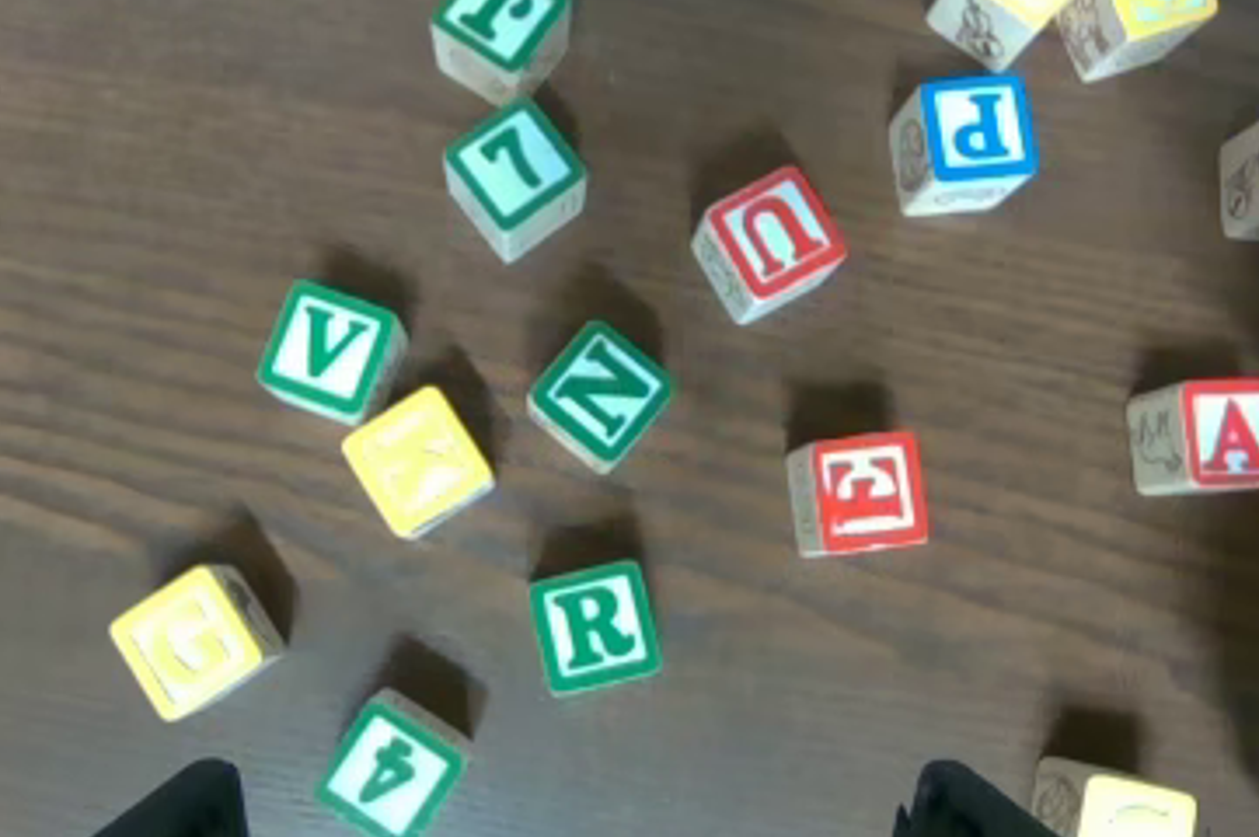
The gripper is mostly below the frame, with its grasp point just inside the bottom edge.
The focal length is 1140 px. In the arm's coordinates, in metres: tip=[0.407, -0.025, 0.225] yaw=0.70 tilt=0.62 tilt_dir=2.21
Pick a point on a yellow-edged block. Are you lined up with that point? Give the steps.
Yellow-edged block: at (413, 458)
Where the gripper would land if lowered vertically: (523, 676)
Error right in the picture ≈ -0.030 m
Error up in the picture ≈ 0.058 m
Picture right, in the arm's axes = (cos(yaw), sin(yaw)) = (cos(0.70), sin(0.70)) = (0.765, 0.644)
Picture up, in the arm's axes = (-sin(yaw), cos(yaw)) = (-0.644, 0.765)
Move = error right * picture right + error up * picture up = -0.030 * (0.765, 0.644) + 0.058 * (-0.644, 0.765) = (-0.060, 0.025) m
Goal = tip + move = (0.407, -0.025) + (-0.060, 0.025) = (0.347, 0.000) m
Length of the move = sqrt((-0.060)^2 + 0.025^2) = 0.065 m
Lined up (within 0.02 m)? 0.065 >= 0.02, so no
